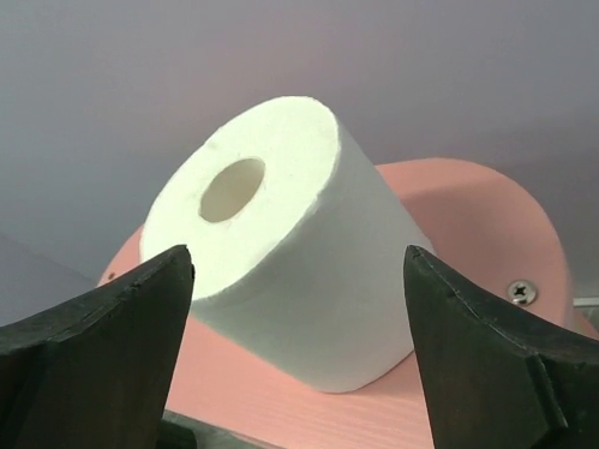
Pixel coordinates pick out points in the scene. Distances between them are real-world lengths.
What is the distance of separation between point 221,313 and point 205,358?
13.9cm

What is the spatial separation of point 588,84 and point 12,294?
811 millimetres

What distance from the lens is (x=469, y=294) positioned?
3.93 inches

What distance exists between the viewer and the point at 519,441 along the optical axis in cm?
6.6

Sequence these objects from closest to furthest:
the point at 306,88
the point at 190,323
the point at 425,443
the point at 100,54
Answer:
1. the point at 425,443
2. the point at 190,323
3. the point at 306,88
4. the point at 100,54

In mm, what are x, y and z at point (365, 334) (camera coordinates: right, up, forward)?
(29, -47, 206)

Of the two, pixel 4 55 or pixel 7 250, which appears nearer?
pixel 4 55

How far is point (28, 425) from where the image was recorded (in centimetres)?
6.8

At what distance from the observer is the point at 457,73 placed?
0.318 m

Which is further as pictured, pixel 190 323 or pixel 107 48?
pixel 107 48

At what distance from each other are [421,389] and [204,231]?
0.389ft

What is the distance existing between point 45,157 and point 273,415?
0.441 meters

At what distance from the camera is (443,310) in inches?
4.02

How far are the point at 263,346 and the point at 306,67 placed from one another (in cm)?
22.2

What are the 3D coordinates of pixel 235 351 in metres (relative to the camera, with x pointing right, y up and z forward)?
(-0.039, -0.078, 0.295)

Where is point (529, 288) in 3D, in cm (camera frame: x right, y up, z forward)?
(10.2, -2.8, 20.6)

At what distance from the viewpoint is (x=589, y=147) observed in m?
0.346

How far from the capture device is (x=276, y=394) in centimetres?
25.8

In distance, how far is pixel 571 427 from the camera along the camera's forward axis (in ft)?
0.183

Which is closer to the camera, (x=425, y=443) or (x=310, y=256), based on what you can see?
(x=310, y=256)

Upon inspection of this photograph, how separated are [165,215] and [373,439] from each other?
0.457 feet

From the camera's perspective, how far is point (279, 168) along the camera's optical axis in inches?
7.40

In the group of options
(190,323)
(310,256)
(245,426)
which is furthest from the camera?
(190,323)
